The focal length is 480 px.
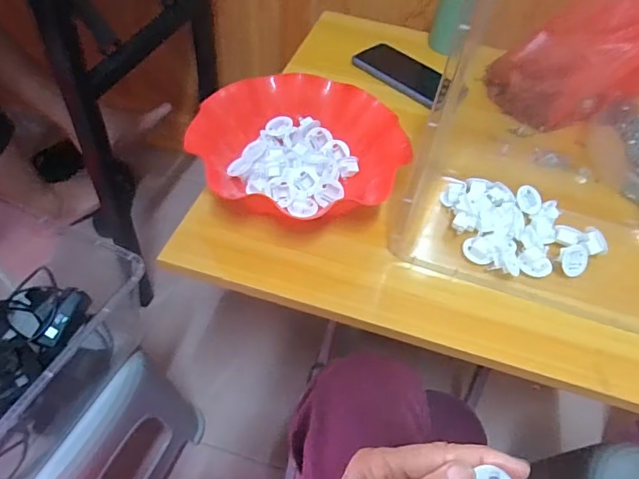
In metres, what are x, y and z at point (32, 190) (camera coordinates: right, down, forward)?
(-0.630, -0.107, 1.054)

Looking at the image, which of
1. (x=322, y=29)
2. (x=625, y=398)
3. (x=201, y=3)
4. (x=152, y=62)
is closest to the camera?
(x=625, y=398)

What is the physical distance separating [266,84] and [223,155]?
113 millimetres

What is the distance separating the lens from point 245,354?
1021 mm

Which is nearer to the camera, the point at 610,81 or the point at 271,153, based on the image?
the point at 271,153

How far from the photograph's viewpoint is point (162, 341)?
0.993 metres

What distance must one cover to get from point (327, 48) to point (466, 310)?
477mm

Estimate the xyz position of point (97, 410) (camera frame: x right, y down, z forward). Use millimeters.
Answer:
(-269, 207, 581)

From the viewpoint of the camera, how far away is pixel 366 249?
19.85 inches

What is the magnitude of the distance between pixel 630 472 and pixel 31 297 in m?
0.777

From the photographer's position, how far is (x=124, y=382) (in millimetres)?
611

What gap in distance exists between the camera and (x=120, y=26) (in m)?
0.697

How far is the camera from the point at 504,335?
460 millimetres

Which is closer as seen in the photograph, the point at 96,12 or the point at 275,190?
the point at 275,190

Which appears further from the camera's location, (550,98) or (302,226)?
(550,98)

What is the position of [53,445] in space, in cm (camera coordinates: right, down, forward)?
(-30.1, 23.4, 54.4)

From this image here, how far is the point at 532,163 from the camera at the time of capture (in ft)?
2.048

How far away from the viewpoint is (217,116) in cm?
52.9

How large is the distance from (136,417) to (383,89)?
58.2 cm

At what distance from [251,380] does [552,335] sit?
2.236 ft

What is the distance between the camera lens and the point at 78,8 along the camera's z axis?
0.609m

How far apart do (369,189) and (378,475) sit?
327 millimetres

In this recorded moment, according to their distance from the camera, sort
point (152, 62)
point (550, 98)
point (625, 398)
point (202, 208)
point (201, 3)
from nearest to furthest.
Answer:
point (625, 398), point (202, 208), point (550, 98), point (201, 3), point (152, 62)
